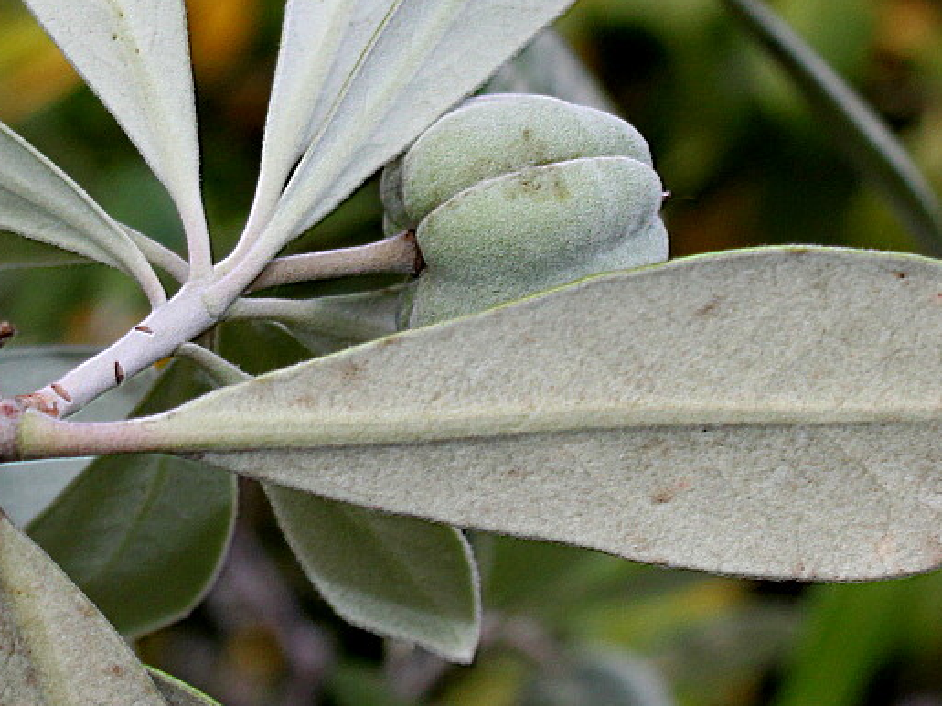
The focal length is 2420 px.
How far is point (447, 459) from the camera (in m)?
0.150
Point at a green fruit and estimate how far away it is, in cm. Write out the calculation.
Position in the image: (536, 235)
Opposite edges: (410, 288), (663, 192)
Size in the image = √((663 - 410)² + (288 - 192)²) = 271 px
Actual size ≈ 1.8 cm
Depth = focal length · actual size / size in the image = 2420 · 1.8 / 271 = 16.1 cm
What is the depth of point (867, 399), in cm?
14.6
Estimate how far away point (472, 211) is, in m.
0.163
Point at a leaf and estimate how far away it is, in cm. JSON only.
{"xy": [701, 412], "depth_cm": 14.7}
